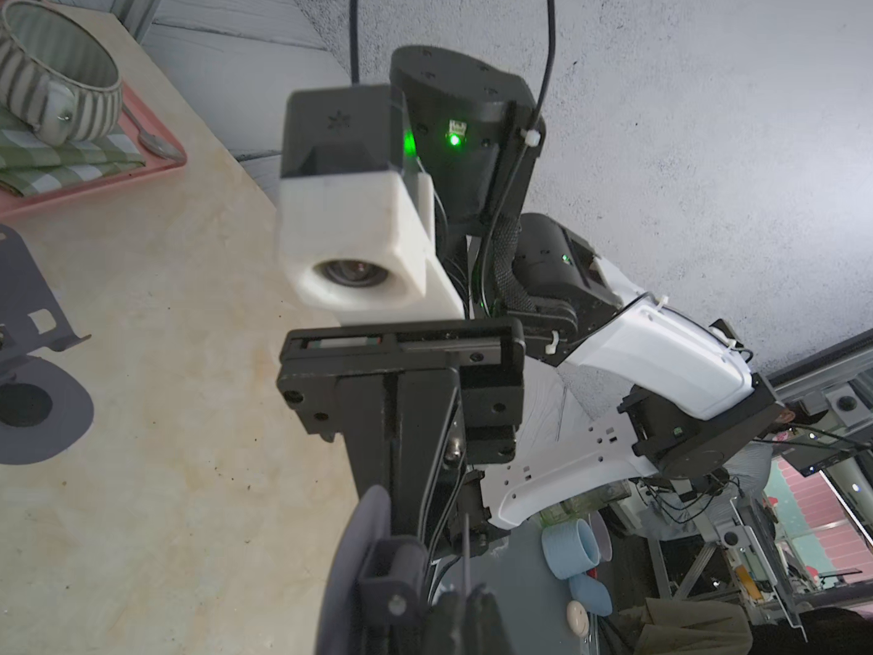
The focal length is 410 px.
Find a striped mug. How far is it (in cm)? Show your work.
Location: (49, 71)
Opposite edges: (13, 112), (88, 33)
Span in the image = √((88 - 13)² + (112 - 33)²) = 109 px
Physical span ≈ 10.6 cm
Distance = focal length · physical span / span in the image = 410 · 10.6 / 109 = 39.9 cm
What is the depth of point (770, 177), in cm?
55.5
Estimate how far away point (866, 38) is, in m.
0.47
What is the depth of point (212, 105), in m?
0.64
